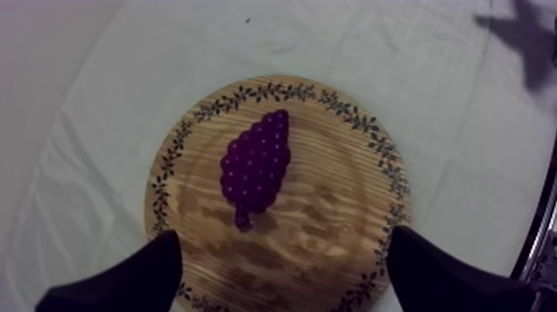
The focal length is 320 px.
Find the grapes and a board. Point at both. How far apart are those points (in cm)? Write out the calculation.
Grapes: pixel (256, 164), depth ≈ 37.1 cm
Board: pixel (331, 225), depth ≈ 35.5 cm
Offset across the image ≈ 11.0 cm
Depth offset = 37.1 − 35.5 = 1.6 cm
Straight-line distance = √(offset across the image² + depth offset²) = √(11.0² + 1.6²) = 11.1 cm
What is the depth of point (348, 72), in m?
0.385
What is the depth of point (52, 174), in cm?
46.8
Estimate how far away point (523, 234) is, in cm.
29.6
